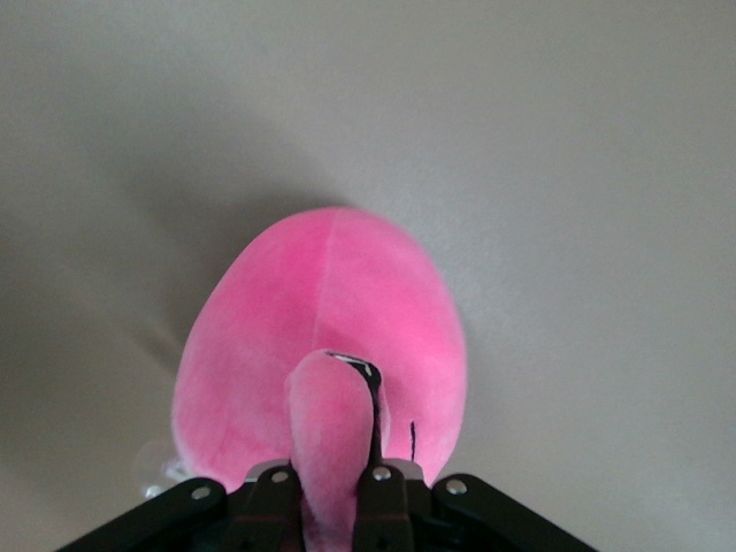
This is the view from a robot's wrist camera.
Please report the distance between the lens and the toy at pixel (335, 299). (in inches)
7.7 inches.
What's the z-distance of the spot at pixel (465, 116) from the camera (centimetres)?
30.1 centimetres.
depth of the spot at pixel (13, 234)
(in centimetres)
29.5 centimetres.
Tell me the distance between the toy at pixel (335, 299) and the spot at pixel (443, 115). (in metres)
0.172 metres.
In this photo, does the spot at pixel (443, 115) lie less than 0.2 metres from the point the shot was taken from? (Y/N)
N.
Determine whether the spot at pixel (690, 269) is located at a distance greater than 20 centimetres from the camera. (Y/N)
Y.
